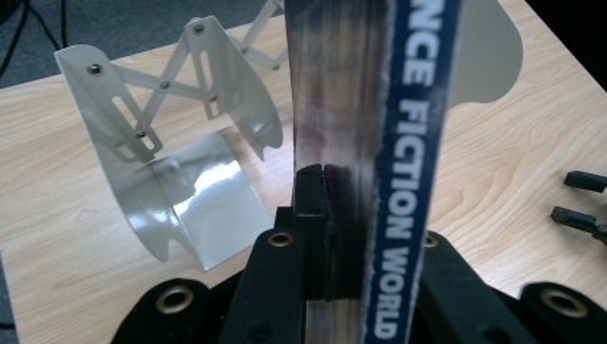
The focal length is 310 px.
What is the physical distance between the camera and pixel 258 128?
0.942ft

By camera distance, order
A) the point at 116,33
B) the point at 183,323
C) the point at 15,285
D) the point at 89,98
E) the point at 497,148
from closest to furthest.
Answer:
the point at 183,323, the point at 89,98, the point at 15,285, the point at 497,148, the point at 116,33

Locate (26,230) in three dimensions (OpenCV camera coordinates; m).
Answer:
(-0.273, 0.056, 0.303)

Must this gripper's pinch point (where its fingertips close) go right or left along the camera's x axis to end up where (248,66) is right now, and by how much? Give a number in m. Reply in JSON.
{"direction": "left", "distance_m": 0.050}

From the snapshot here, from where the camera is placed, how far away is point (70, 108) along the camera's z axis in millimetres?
352

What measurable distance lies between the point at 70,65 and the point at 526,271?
1.571 feet

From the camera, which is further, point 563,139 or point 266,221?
point 563,139

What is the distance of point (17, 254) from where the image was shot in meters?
0.295

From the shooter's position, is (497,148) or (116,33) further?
(116,33)

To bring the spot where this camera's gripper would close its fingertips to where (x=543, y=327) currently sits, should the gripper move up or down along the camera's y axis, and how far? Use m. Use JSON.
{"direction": "down", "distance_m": 0.019}

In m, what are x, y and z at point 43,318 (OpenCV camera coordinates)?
(-0.237, 0.133, 0.281)

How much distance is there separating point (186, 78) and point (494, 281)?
0.438 m

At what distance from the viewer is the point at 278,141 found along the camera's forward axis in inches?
10.14

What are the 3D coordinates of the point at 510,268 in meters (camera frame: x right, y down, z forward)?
(0.242, 0.112, 0.361)

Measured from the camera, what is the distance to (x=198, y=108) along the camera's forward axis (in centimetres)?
37.4

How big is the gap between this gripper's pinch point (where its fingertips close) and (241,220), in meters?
0.239

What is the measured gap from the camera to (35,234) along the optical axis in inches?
11.92

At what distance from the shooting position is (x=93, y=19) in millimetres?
1121

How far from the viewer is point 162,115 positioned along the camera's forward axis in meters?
0.364

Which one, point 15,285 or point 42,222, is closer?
point 15,285

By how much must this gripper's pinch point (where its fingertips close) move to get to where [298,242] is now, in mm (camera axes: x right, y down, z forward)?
(-11, 9, -40)

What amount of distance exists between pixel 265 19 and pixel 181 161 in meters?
0.177

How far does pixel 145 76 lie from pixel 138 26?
1.115m

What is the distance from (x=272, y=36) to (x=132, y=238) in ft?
1.011

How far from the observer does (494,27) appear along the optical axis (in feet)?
0.887

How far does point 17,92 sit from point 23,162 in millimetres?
89

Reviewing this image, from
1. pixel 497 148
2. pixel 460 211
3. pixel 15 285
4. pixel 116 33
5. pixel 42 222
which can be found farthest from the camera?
pixel 116 33
